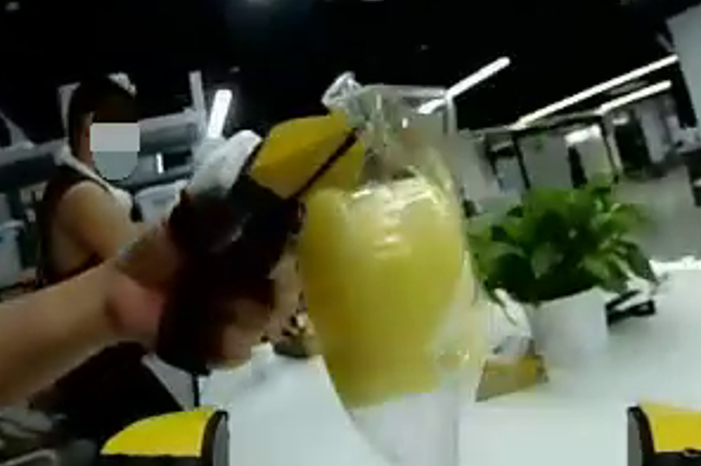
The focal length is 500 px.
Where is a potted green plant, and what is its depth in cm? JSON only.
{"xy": [560, 249], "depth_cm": 79.5}
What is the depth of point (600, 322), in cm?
82.9
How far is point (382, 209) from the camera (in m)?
0.143
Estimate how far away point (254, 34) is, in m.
3.468
